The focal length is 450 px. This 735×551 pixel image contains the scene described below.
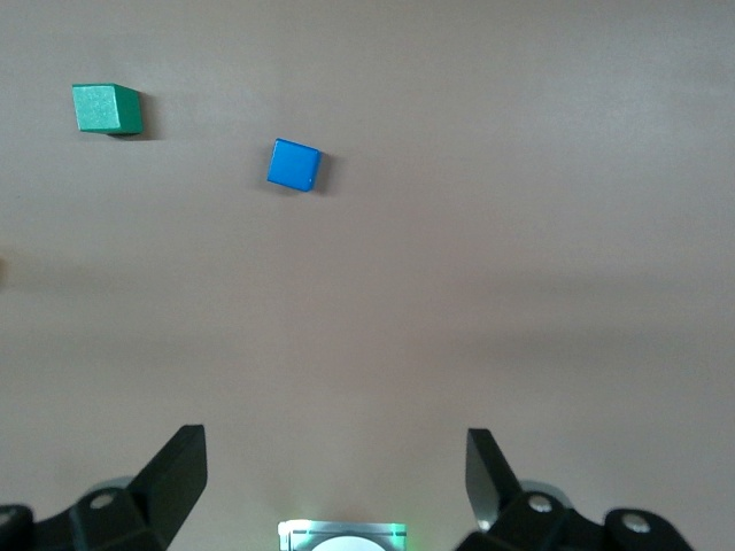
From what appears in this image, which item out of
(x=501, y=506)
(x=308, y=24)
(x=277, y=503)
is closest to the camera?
(x=501, y=506)

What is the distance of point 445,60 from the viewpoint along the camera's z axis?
0.527m

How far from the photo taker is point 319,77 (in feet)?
1.744

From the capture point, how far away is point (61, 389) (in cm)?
62.7

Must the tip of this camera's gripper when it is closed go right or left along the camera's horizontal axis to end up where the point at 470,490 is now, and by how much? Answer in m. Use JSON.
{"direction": "right", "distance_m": 0.043}

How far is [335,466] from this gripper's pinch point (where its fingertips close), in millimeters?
538

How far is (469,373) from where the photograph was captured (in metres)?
0.619

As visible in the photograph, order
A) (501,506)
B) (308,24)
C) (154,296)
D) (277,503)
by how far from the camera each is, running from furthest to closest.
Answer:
1. (277,503)
2. (154,296)
3. (308,24)
4. (501,506)

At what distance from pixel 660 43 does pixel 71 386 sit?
88.8 cm

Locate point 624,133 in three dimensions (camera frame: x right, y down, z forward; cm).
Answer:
(31.3, -17.7, 54.4)

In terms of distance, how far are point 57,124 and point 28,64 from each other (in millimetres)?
72

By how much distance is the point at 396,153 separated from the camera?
551 millimetres

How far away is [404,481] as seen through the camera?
65.9cm

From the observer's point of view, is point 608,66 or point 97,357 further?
point 97,357

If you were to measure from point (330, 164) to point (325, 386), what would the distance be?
30.2 centimetres

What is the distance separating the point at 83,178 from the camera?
56.0 centimetres

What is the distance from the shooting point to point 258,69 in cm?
53.0

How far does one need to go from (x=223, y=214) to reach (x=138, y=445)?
371 mm

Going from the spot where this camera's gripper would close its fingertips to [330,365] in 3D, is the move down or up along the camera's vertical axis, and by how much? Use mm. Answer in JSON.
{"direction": "down", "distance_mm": 63}

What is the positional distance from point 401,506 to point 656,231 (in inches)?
20.87

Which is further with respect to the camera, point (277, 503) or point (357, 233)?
point (277, 503)

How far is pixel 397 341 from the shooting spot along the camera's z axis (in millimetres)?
608

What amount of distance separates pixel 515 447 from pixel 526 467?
40 millimetres

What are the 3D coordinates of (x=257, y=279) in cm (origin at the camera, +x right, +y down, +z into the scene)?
(-14.9, 0.3, 58.9)

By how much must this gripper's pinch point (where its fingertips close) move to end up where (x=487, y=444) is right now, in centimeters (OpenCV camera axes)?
(4.6, -0.9, -3.1)

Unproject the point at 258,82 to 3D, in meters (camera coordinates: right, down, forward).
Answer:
(-0.134, -0.236, 0.533)

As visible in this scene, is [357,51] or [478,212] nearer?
[357,51]
